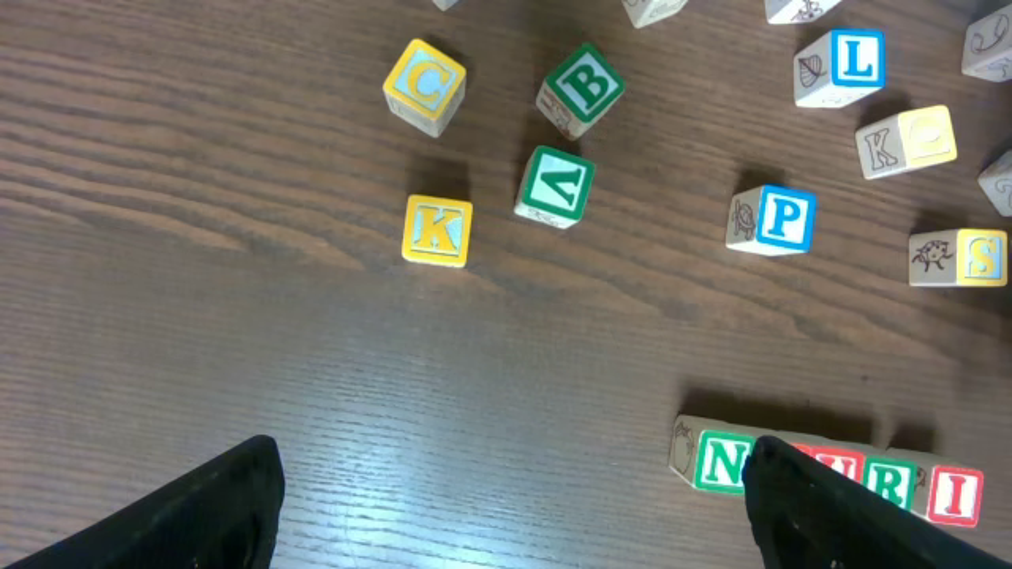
If the wooden cube at pixel (908, 143) were picked up and set down at the block at pixel (581, 92), it would have traveled across the image to the left.
Sliding the block at pixel (581, 92) over to the yellow-topped cube at pixel (437, 220) would move it in the image in this vertical direction: down.
In the photo, the yellow-topped cube at pixel (437, 220) appears, relative to the wooden cube at pixel (908, 143), more to the left.
